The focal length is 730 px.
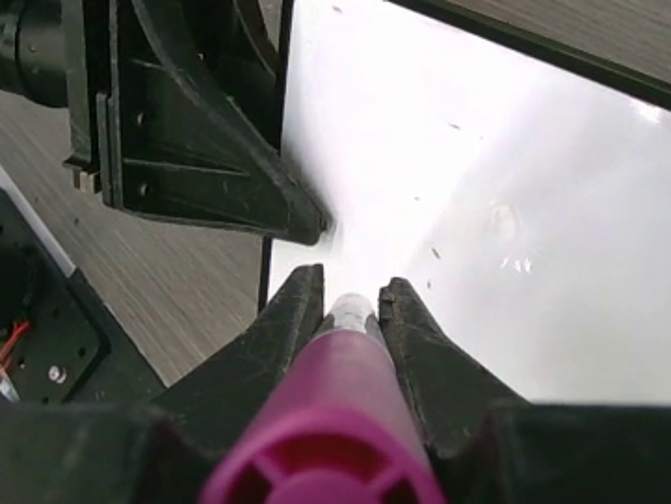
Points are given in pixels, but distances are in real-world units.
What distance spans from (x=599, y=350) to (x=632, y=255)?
3.2 centimetres

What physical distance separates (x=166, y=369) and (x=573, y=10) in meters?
0.299

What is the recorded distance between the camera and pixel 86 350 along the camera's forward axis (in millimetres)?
458

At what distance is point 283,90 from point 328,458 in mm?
241

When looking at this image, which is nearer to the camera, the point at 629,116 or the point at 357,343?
the point at 357,343

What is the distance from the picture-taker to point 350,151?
0.265 meters

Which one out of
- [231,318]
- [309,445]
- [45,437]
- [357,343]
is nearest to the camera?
[45,437]

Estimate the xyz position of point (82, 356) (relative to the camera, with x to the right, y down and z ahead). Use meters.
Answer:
(-0.157, 0.064, 0.463)

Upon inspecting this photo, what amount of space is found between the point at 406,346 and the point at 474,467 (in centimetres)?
5.8

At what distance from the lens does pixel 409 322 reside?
114 mm

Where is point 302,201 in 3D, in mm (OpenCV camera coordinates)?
(-13, -19, 277)

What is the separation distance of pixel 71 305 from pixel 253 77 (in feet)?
0.804

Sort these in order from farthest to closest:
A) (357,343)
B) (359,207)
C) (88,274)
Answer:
(88,274)
(359,207)
(357,343)

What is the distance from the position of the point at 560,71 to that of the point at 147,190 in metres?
0.168

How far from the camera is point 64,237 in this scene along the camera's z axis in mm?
510

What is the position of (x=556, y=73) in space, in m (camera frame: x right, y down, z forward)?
(0.060, -0.049, 0.193)

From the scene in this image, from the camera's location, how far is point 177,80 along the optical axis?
259mm

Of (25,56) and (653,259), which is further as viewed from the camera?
(25,56)

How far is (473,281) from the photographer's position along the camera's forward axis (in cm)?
22.9

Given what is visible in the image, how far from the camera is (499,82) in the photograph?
0.206 metres

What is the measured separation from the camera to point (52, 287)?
0.490 metres

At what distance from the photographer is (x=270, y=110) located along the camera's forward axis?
0.301 m

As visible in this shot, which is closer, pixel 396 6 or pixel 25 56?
pixel 396 6
